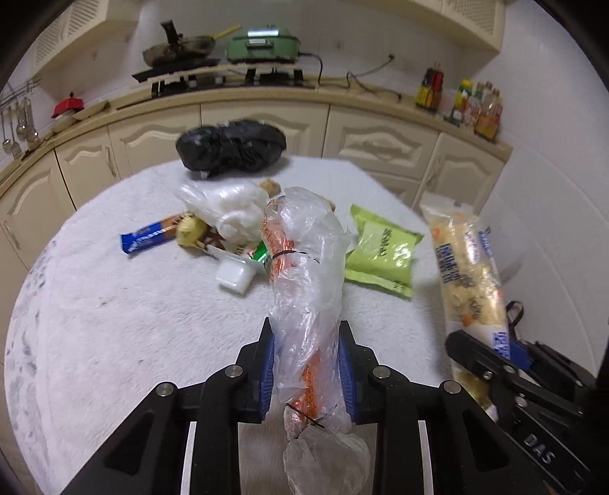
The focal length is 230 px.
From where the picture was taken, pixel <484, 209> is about 0.73 metres away.
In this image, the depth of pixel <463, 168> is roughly 0.66 metres.
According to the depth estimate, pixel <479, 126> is 0.64 metres from the camera.
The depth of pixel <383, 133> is 0.62 metres.
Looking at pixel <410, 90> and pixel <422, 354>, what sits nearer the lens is pixel <422, 354>.
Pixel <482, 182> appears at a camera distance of 0.69 metres.
